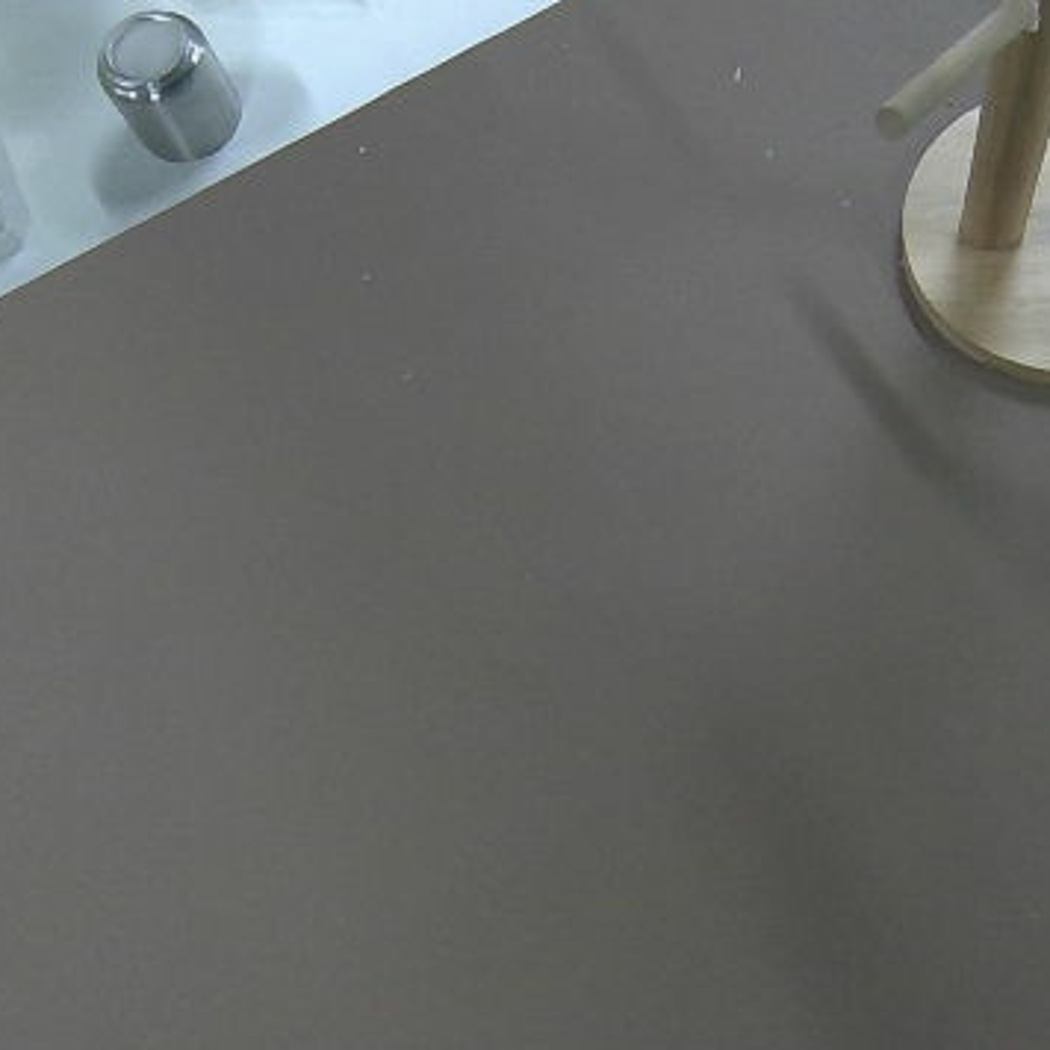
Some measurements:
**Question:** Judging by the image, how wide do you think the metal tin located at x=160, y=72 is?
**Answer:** 5.4 centimetres

